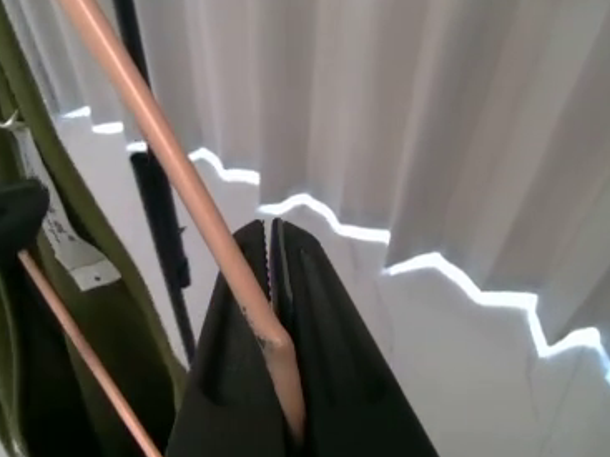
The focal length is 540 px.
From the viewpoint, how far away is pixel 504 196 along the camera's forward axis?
4.004 ft

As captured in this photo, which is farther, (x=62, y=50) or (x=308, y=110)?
(x=62, y=50)

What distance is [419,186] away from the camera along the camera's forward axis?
4.323 ft

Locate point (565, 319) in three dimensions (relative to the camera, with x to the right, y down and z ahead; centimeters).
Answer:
(58.2, 20.9, 129.9)

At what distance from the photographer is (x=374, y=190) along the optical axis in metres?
1.440

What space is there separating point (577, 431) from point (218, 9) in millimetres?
1242

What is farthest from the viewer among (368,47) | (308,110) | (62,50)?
(62,50)

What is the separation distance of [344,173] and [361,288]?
0.306m

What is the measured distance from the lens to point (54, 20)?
5.159 feet

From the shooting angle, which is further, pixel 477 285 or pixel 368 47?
pixel 477 285

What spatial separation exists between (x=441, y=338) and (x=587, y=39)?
0.734m

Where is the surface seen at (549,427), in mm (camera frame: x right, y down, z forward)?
(531, 440, 1244)

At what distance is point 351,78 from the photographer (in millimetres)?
1219

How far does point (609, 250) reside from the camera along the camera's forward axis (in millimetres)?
1148

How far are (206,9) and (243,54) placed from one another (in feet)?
0.440

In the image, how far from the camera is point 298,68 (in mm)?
1285

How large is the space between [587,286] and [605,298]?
1.93 inches

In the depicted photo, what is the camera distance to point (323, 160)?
146.1cm

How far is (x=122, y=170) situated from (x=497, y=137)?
1124 mm

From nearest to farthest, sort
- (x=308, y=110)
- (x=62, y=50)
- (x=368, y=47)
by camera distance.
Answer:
(x=368, y=47) → (x=308, y=110) → (x=62, y=50)

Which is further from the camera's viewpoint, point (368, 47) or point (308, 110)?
point (308, 110)

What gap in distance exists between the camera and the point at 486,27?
998 millimetres

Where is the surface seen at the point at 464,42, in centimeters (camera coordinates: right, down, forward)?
(28.2, -33.6, 103.5)
